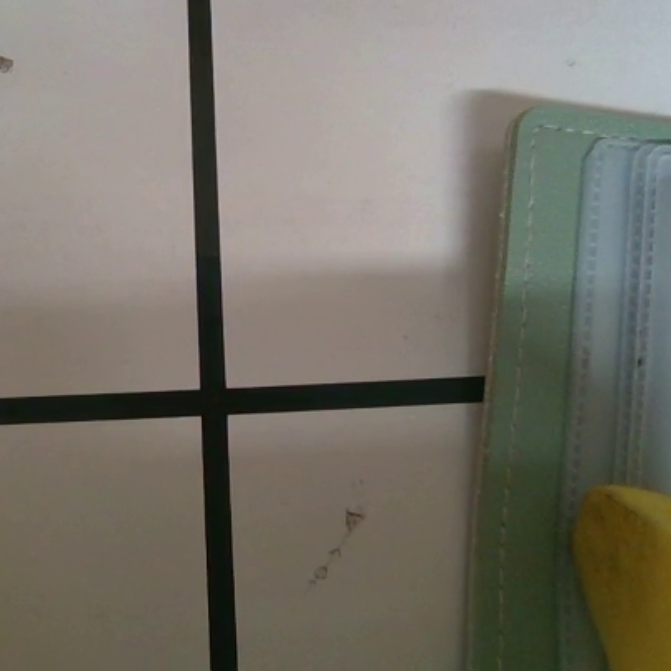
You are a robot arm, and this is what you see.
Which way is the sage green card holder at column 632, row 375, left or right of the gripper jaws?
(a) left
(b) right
b

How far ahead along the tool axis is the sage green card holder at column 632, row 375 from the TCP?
15 mm.

